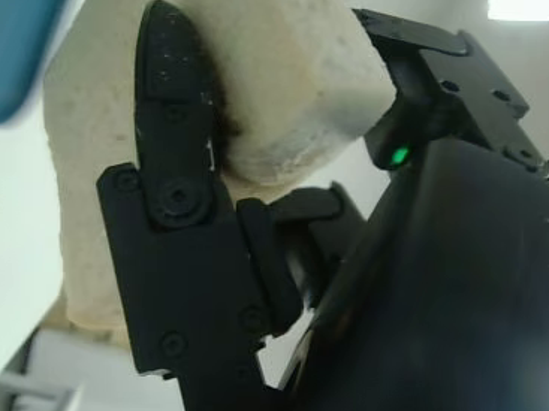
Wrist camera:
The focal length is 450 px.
(1) Tell me the distance from the camera to point <60, 363>.
A. 199.3 cm
B. 343.8 cm
Solution: B
(2) Tell me the distance from the camera to point <39, 156>.
A. 38.4 cm
B. 26.3 cm
Solution: A
(3) Tell me the distance from the camera to point <208, 365>.
A. 4.6 cm
B. 7.1 cm
Solution: B
(4) Tell me the distance from the camera to point <35, 47>.
A. 20.3 cm
B. 29.4 cm
Solution: B
(5) Tell me the distance from the camera to point <83, 363>.
A. 346.1 cm
B. 182.8 cm
C. 50.9 cm
D. 96.5 cm
Solution: A
(6) Tell me the distance from the camera to point <183, 172>.
A. 8.2 cm
B. 5.6 cm
Solution: A
(7) Point <35, 47> to point <60, 363>, how far?
A. 812.4 cm
B. 170.8 cm
C. 78.3 cm
D. 372.5 cm
Solution: D
